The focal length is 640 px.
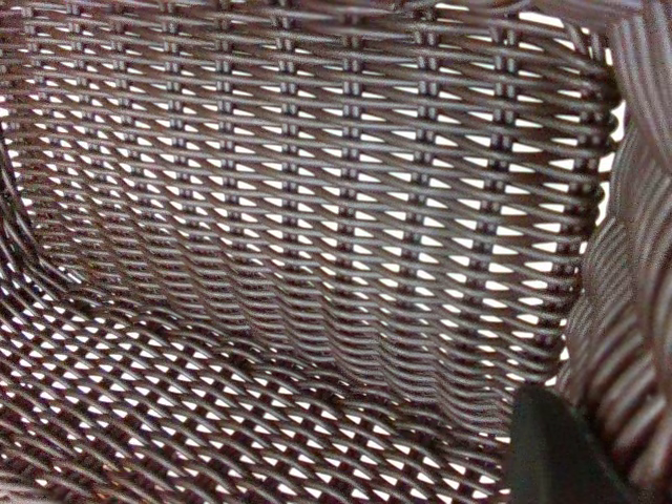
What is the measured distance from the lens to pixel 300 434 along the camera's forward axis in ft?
0.764

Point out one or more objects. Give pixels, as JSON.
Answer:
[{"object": "black basket", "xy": [316, 210]}]
